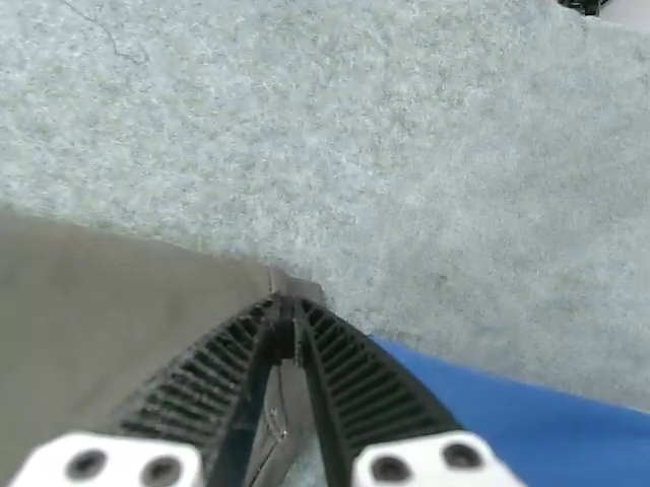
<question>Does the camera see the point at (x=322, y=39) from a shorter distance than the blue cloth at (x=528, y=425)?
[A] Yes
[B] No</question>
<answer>[B]</answer>
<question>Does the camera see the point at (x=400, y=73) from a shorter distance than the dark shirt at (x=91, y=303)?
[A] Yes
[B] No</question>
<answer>[B]</answer>
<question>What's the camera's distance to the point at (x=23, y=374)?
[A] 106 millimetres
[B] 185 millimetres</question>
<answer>[B]</answer>
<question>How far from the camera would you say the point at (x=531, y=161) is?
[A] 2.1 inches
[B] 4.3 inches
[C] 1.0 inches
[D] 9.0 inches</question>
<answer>[D]</answer>
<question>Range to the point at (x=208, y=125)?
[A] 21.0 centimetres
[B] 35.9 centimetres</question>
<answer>[A]</answer>
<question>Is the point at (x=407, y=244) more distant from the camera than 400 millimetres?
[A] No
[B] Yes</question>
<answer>[A]</answer>
